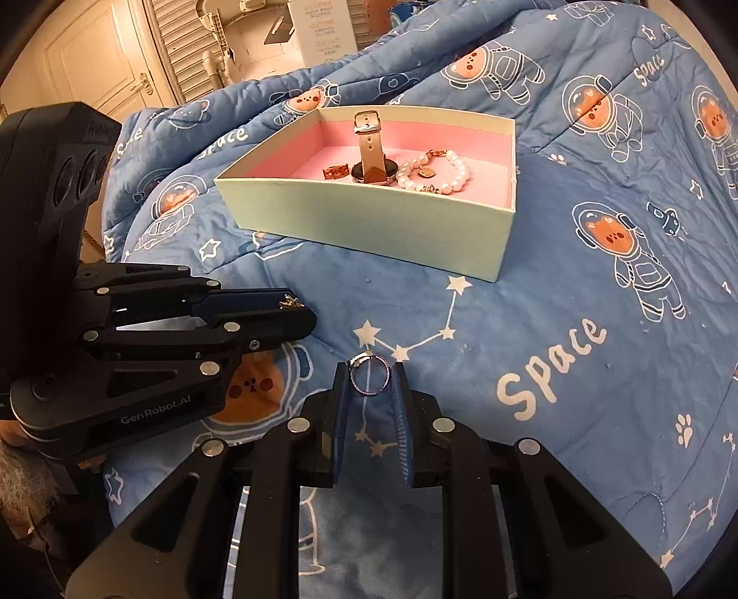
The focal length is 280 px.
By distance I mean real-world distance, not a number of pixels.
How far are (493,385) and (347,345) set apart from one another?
0.072 m

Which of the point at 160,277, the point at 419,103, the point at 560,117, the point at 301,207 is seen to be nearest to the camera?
the point at 160,277

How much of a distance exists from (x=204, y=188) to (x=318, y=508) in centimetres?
30.6

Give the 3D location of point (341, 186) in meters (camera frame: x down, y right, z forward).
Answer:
(-0.057, -0.014, 0.139)

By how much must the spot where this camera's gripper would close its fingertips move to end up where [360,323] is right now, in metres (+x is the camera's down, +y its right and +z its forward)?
(-0.023, -0.005, 0.015)

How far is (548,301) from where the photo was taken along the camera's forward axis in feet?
0.435

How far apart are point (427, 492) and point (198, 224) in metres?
0.263

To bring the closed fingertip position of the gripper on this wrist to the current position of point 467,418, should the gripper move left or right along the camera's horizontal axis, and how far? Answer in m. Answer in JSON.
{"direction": "right", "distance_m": 0.041}

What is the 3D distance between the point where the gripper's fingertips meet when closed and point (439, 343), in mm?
36

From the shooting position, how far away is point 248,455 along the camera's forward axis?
0.070 meters

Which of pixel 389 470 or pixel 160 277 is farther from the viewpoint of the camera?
pixel 160 277

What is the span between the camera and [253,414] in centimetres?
11.9

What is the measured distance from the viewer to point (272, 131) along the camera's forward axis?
286mm

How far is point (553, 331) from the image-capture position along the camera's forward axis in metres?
0.122

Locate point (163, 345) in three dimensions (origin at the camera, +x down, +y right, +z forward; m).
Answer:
(0.017, -0.073, 0.081)

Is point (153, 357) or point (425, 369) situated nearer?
point (153, 357)

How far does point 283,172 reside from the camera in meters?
0.243

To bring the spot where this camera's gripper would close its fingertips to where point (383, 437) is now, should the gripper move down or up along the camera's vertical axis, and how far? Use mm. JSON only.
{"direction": "down", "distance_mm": 22}

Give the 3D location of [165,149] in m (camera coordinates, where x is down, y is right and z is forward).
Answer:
(-0.186, -0.256, 0.252)

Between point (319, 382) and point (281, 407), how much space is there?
0.022 meters

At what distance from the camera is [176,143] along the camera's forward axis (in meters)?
0.257

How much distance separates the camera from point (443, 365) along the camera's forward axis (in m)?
0.124

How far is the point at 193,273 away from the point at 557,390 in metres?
0.244

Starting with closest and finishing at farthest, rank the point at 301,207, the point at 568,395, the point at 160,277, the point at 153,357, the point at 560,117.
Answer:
the point at 153,357, the point at 568,395, the point at 160,277, the point at 301,207, the point at 560,117

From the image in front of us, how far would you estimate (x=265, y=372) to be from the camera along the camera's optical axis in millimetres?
132

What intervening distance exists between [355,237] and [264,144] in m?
0.133

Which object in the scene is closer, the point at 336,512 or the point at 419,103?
the point at 336,512
